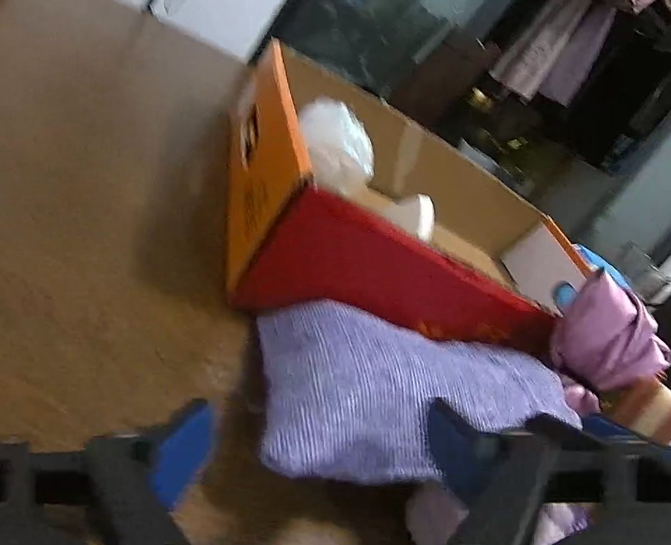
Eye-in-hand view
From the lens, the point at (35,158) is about 8.7 inches away.
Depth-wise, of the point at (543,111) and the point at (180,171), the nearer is the point at (180,171).
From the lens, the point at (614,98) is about 116.3 inches away.
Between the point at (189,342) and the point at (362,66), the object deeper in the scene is the point at (362,66).
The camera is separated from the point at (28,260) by 7.0 inches.
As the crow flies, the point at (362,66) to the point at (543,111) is 71.0 inches.
